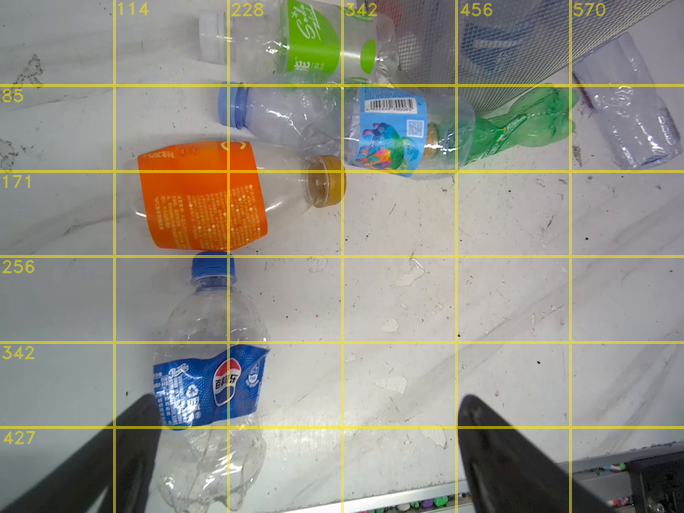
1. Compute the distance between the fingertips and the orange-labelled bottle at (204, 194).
It measures 0.149 meters.
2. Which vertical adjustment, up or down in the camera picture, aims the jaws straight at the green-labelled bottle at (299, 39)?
Camera frame says up.
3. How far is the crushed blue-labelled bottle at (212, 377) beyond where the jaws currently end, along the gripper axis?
I'd say 0.069 meters.
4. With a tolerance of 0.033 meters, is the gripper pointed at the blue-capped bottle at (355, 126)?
No
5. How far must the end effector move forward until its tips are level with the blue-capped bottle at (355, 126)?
About 0.166 meters along the axis.
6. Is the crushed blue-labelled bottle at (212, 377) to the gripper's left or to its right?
The crushed blue-labelled bottle at (212, 377)? left.
